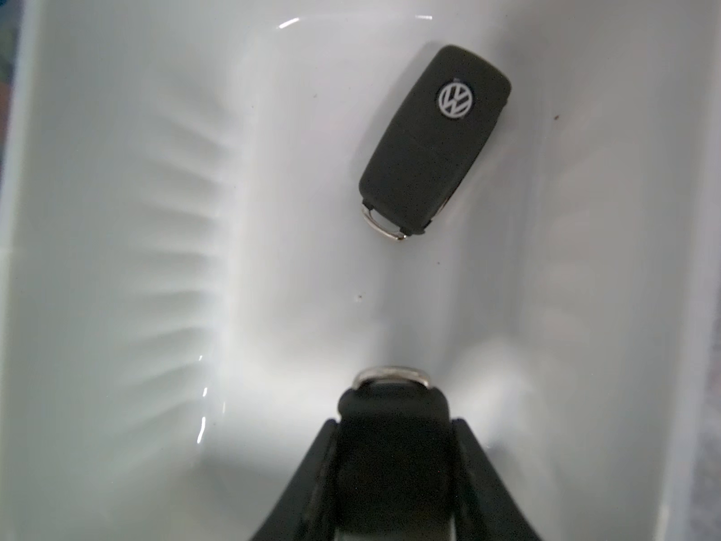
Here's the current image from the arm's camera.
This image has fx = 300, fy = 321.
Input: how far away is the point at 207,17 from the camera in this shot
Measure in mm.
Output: 120 mm
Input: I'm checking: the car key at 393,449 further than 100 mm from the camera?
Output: no
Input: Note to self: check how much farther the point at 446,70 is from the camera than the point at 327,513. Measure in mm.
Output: 34 mm
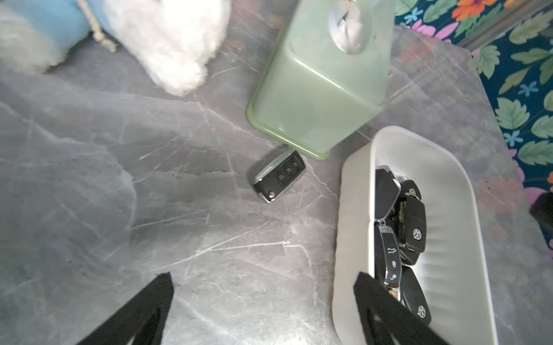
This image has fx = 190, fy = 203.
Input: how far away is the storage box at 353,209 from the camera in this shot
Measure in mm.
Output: 211 mm
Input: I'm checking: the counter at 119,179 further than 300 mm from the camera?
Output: no
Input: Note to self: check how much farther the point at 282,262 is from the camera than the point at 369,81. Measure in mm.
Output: 30 mm
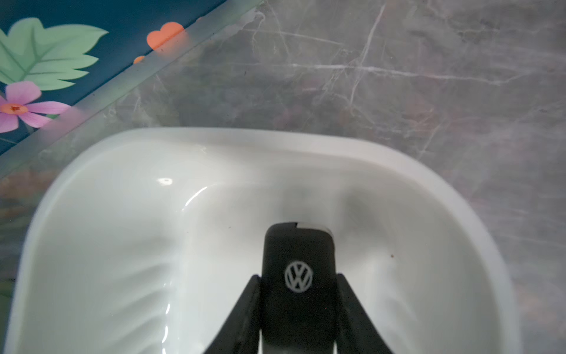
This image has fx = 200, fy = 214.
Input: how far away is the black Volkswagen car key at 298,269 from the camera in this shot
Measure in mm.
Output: 79 mm
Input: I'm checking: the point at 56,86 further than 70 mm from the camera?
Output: yes
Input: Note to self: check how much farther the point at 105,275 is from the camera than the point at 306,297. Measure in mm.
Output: 21 mm
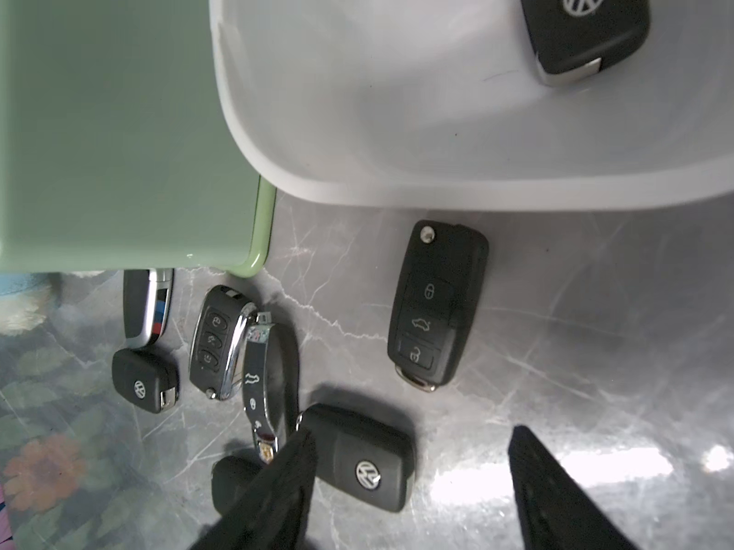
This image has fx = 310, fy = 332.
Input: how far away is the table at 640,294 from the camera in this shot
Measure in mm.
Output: 99 mm
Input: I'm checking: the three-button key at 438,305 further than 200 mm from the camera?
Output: no
